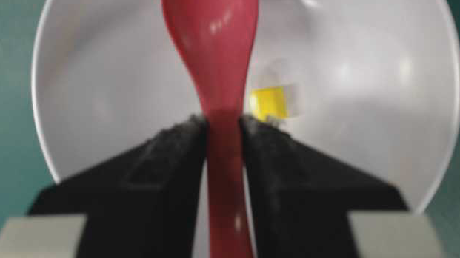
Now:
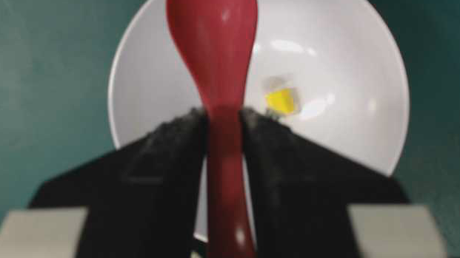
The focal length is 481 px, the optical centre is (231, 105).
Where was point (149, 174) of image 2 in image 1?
on the gripper
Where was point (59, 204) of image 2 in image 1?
on the gripper
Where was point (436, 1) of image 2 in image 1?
out of view
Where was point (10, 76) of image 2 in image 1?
out of view
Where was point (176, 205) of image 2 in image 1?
on the gripper
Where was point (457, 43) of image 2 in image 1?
out of view
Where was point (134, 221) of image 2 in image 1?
on the gripper
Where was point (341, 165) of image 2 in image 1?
on the gripper
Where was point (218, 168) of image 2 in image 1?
moved
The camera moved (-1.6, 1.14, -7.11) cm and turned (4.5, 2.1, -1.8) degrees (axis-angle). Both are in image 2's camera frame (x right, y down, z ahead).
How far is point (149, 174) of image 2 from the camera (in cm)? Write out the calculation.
In image 1: it moves with the camera, so can't triangulate
Depth by eye ≈ 9.3 cm
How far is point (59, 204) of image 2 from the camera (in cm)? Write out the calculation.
In image 1: it moves with the camera, so can't triangulate
Depth by eye ≈ 8.0 cm
